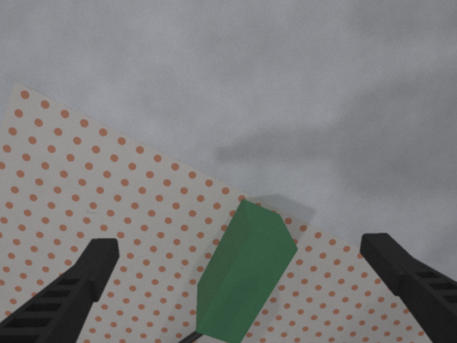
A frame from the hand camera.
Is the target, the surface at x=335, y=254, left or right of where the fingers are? right
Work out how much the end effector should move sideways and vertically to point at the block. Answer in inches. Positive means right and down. (0.3, 2.0)
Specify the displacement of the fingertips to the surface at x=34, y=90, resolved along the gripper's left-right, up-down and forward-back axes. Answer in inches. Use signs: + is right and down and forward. (-4.6, -1.9, 3.6)
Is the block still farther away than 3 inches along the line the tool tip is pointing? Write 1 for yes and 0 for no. 0
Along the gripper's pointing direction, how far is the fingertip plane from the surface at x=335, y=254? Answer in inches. 3.7
